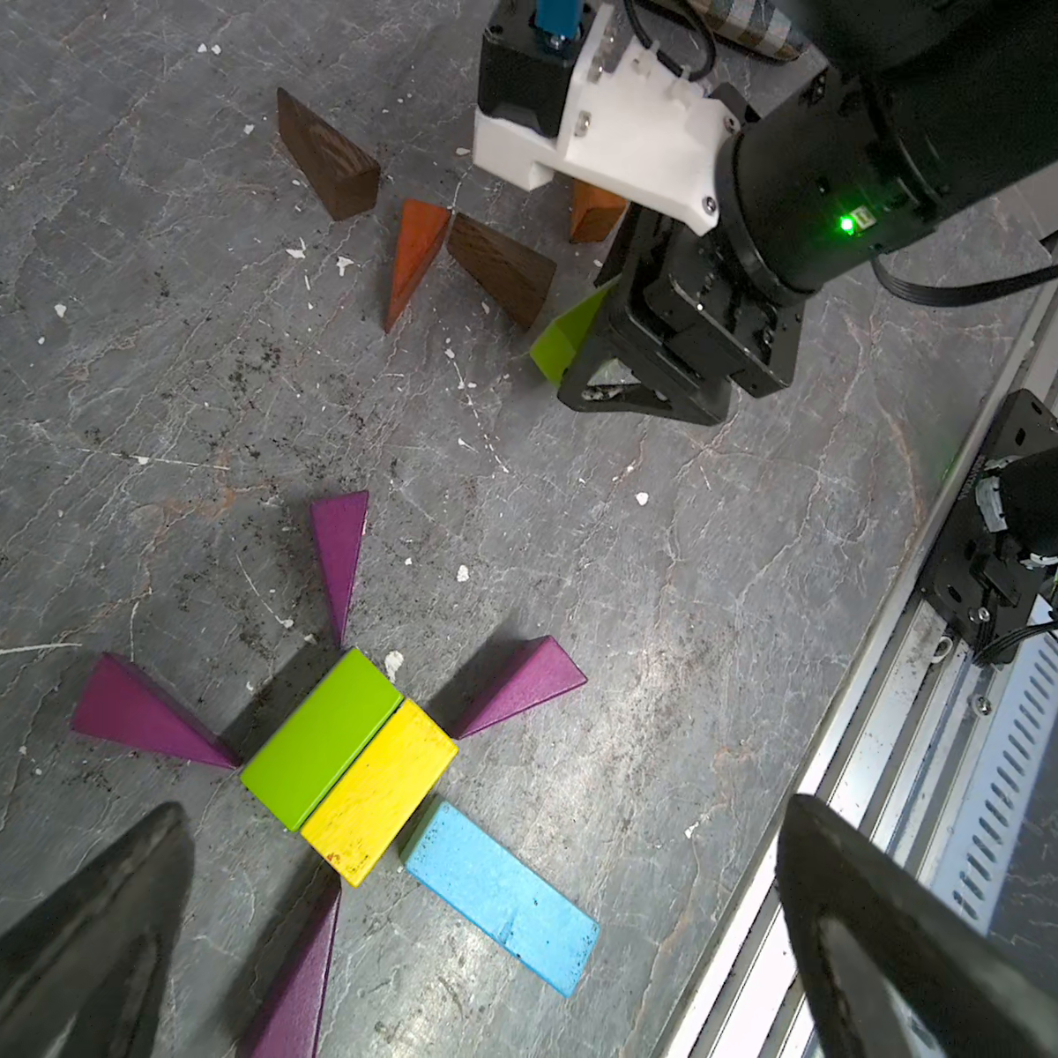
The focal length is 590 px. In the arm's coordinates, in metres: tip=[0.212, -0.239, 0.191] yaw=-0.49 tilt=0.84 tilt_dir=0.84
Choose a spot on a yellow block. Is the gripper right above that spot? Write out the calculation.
Yellow block: at (355, 824)
Where the gripper would land: (386, 776)
Error right in the picture ≈ -0.010 m
Error up in the picture ≈ -0.015 m
Picture right, in the arm's axes = (cos(yaw), sin(yaw)) = (cos(-0.49), sin(-0.49)) = (0.882, -0.471)
Picture up, in the arm's axes = (-sin(yaw), cos(yaw)) = (0.471, 0.882)
Move = error right × picture right + error up × picture up = -0.010 × (0.882, -0.471) + (-0.015) × (0.471, 0.882) = (-0.016, -0.009) m
New position = tip + move = (0.212, -0.239) + (-0.016, -0.009) = (0.196, -0.248) m
Length of the move = √((-0.016)² + (-0.009)²) = 0.018 m
Lined up (within 0.02 m)? 0.018 < 0.02, so yes
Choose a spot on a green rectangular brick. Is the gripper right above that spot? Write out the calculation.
Green rectangular brick: at (296, 769)
Where the gripper would land: (386, 776)
Error right in the picture ≈ -0.034 m
Error up in the picture ≈ 0.004 m
Picture right, in the arm's axes = (cos(yaw), sin(yaw)) = (cos(-0.49), sin(-0.49)) = (0.882, -0.471)
Picture up, in the arm's axes = (-sin(yaw), cos(yaw)) = (0.471, 0.882)
Move = error right × picture right + error up × picture up = -0.034 × (0.882, -0.471) + 0.004 × (0.471, 0.882) = (-0.028, 0.020) m
New position = tip + move = (0.212, -0.239) + (-0.028, 0.020) = (0.184, -0.219) m
Length of the move = √((-0.028)² + 0.020²) = 0.034 m
Lined up (within 0.02 m)? 0.034 ≥ 0.02, so no
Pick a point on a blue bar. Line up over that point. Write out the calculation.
Blue bar: at (466, 868)
Where the gripper would land: (386, 776)
Error right in the picture ≈ 0.036 m
Error up in the picture ≈ -0.034 m
Picture right, in the arm's axes = (cos(yaw), sin(yaw)) = (cos(-0.49), sin(-0.49)) = (0.882, -0.471)
Picture up, in the arm's axes = (-sin(yaw), cos(yaw)) = (0.471, 0.882)
Move = error right × picture right + error up × picture up = 0.036 × (0.882, -0.471) + (-0.034) × (0.471, 0.882) = (0.016, -0.047) m
New position = tip + move = (0.212, -0.239) + (0.016, -0.047) = (0.228, -0.286) m
Length of the move = √(0.016² + (-0.047)²) = 0.050 m
Already lined up (within 0.02 m)? 0.050 ≥ 0.02, so no
